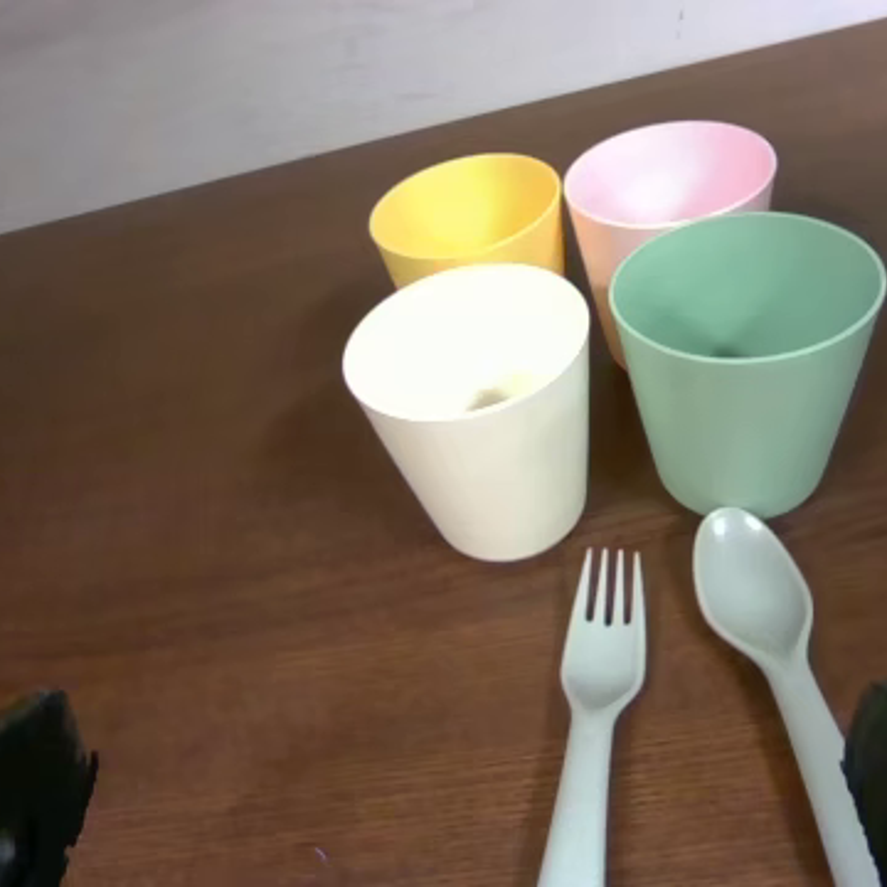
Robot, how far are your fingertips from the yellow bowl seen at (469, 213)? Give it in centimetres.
28.5 cm
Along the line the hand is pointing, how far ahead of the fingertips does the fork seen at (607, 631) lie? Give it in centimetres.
13.2 cm
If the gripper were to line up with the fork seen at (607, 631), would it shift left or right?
right
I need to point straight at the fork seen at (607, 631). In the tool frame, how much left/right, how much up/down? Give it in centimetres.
right 4.2 cm; down 9.3 cm
